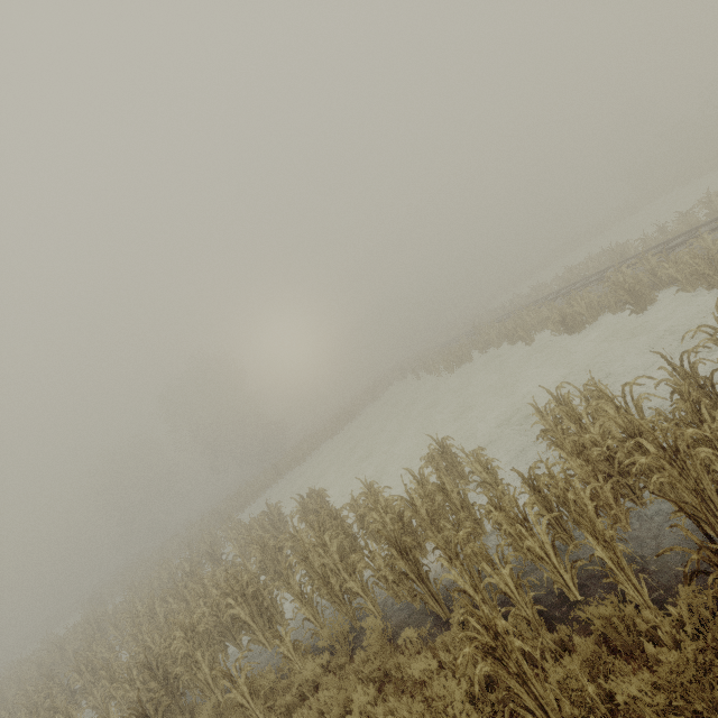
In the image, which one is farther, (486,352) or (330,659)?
(486,352)

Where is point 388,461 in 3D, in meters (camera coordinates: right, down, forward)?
(1.50, 5.18, 18.11)

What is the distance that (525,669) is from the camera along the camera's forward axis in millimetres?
3721

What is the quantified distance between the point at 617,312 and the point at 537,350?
4672 millimetres

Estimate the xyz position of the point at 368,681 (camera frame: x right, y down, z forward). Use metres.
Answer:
(0.16, 5.33, 5.94)

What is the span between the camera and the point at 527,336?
63.6ft

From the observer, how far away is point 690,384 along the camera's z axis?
5.36 metres

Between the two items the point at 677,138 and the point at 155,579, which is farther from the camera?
the point at 677,138

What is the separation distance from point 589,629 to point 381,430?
21.8 meters

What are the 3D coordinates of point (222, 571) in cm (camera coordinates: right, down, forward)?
(-509, 794, 1341)

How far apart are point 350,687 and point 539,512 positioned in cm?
420

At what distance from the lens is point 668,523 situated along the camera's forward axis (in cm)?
524

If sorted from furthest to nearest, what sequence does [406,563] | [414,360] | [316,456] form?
[414,360], [316,456], [406,563]

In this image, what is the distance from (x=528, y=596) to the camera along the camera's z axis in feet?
15.7

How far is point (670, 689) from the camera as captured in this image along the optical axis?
3262mm

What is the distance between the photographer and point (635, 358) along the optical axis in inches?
432

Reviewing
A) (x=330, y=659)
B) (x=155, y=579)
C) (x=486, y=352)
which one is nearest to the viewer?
(x=330, y=659)

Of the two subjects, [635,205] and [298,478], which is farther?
[635,205]
